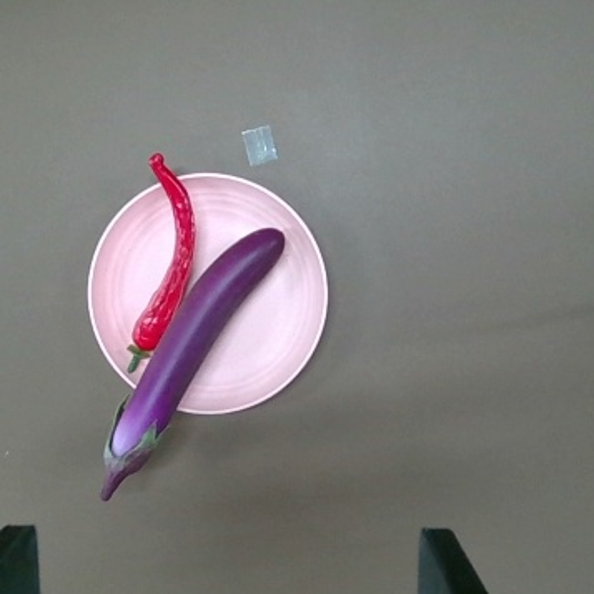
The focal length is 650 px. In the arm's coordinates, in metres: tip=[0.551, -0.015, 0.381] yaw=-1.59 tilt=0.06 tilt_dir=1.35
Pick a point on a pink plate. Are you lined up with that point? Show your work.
Pink plate: pixel (263, 348)
Going straight down, the gripper lands at: (287, 339)
Error right in the image ≈ -0.019 m
Error up in the image ≈ -0.007 m
Image right, in the arm's axes = (cos(yaw), sin(yaw)) = (cos(-1.59), sin(-1.59)) = (-0.019, -1.000)
Image up, in the arm's axes = (-sin(yaw), cos(yaw)) = (1.000, -0.019)
Move = error right * image right + error up * image up = -0.019 * (-0.019, -1.000) + (-0.007) * (1.000, -0.019) = (-0.007, 0.019) m
New position = tip + move = (0.551, -0.015) + (-0.007, 0.019) = (0.544, 0.004) m
Distance to move = sqrt((-0.007)^2 + 0.019^2) = 0.02025 m
Lined up (within 0.02 m)? 0.02025 >= 0.02, so no
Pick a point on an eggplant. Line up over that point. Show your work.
Eggplant: pixel (238, 270)
Going straight down, the gripper lands at: (287, 339)
Error right in the image ≈ -0.036 m
Error up in the image ≈ 0.058 m
Image right, in the arm's axes = (cos(yaw), sin(yaw)) = (cos(-1.59), sin(-1.59)) = (-0.019, -1.000)
Image up, in the arm's axes = (-sin(yaw), cos(yaw)) = (1.000, -0.019)
Move = error right * image right + error up * image up = -0.036 * (-0.019, -1.000) + 0.058 * (1.000, -0.019) = (0.059, 0.035) m
New position = tip + move = (0.551, -0.015) + (0.059, 0.035) = (0.610, 0.020) m
Distance to move = sqrt(0.059^2 + 0.035^2) = 0.069 m
Already lined up (within 0.02 m)? 0.069 >= 0.02, so no
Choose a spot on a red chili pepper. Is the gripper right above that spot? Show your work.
Red chili pepper: pixel (153, 323)
Going straight down, the gripper lands at: (287, 339)
Error right in the image ≈ -0.108 m
Error up in the image ≈ 0.016 m
Image right, in the arm's axes = (cos(yaw), sin(yaw)) = (cos(-1.59), sin(-1.59)) = (-0.019, -1.000)
Image up, in the arm's axes = (-sin(yaw), cos(yaw)) = (1.000, -0.019)
Move = error right * image right + error up * image up = -0.108 * (-0.019, -1.000) + 0.016 * (1.000, -0.019) = (0.018, 0.108) m
New position = tip + move = (0.551, -0.015) + (0.018, 0.108) = (0.569, 0.093) m
Distance to move = sqrt(0.018^2 + 0.108^2) = 0.109 m
Lined up (within 0.02 m)? 0.109 >= 0.02, so no
